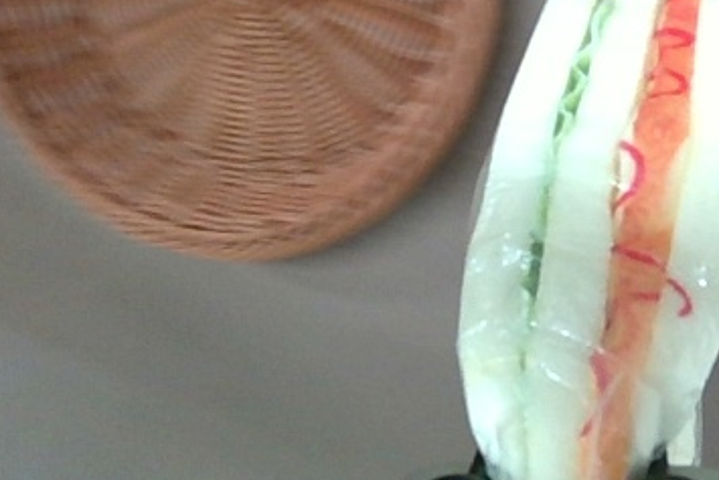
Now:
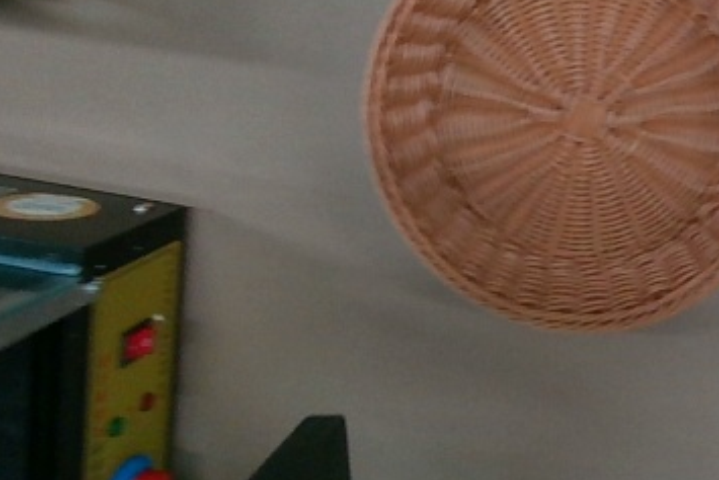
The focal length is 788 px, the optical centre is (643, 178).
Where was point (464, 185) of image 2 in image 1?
[94, 32]
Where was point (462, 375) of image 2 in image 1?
[72, 276]
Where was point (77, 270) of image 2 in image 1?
out of view
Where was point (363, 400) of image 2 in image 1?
out of view
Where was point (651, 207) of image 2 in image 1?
[313, 113]
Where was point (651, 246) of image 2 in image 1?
[300, 163]
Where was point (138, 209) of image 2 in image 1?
out of view
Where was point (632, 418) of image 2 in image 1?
[261, 391]
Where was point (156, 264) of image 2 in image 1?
out of view
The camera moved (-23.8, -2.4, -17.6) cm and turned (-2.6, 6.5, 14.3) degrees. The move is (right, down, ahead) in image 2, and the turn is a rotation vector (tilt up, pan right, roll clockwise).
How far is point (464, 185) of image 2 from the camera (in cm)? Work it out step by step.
In image 1: (94, 32)
Lens distortion: small
Corrected for the turn = (94, 32) rotated by (2.6, -6.5, -14.3) degrees = (-81, 146)
Shift in x = -81 - 464 = -545 px
Pixels from centre = -81 - 643 = -724 px
Depth = (focal length * move right - pixels from centre * move ahead) / shift = (788 * (-23.8) - (-724) * (-17.6)) / (-545) = (-18754.4 - 12742.4) / (-545) = -31496.8 / (-545) = 57.8 cm
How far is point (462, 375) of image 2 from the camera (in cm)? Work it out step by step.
In image 1: (72, 276)
Lens distortion: small
Corrected for the turn = (72, 276) rotated by (2.6, -6.5, -14.3) degrees = (-27, 409)
Shift in x = -27 - 462 = -489 px
Pixels from centre = -27 - 643 = -670 px
Depth = (focal length * move right - pixels from centre * move ahead) / shift = (788 * (-23.8) - (-670) * (-17.6)) / (-489) = (-18754.4 - 11792) / (-489) = -30546.4 / (-489) = 62.5 cm
